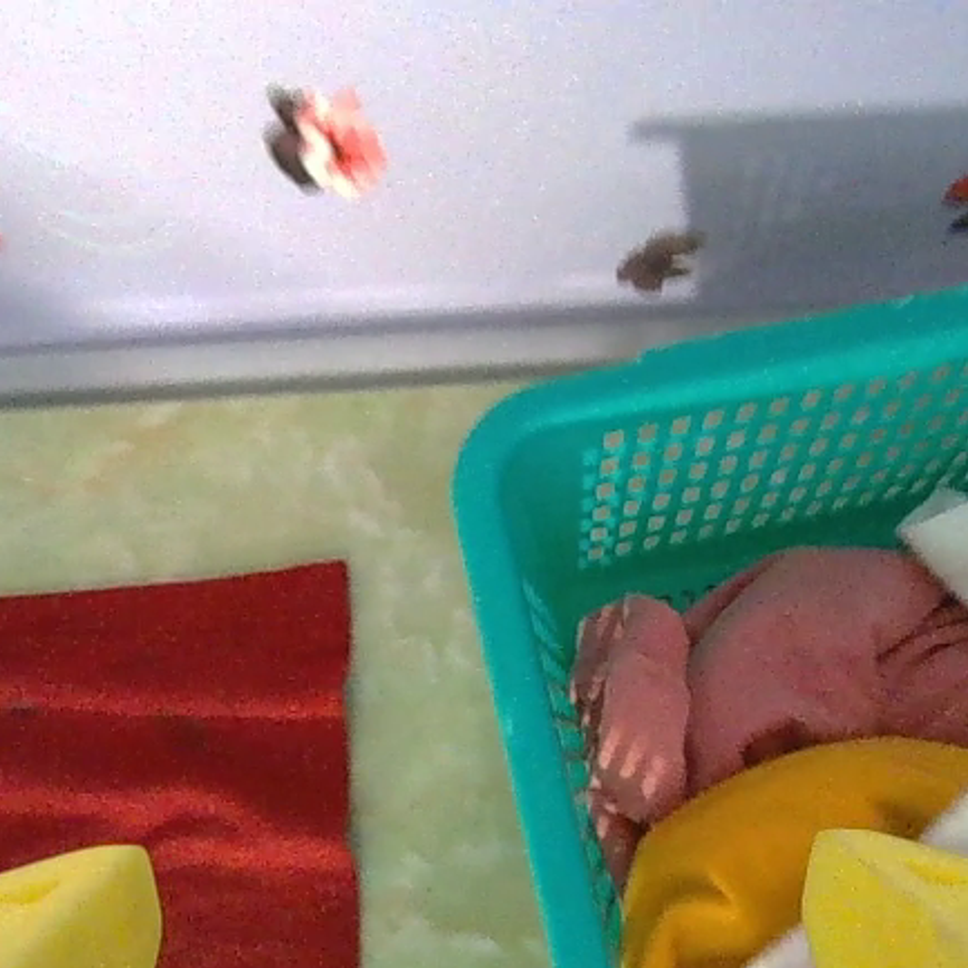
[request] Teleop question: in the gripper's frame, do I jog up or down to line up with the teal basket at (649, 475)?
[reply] down
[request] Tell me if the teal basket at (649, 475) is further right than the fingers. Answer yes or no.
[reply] yes
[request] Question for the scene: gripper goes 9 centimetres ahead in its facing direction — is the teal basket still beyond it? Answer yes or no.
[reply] yes
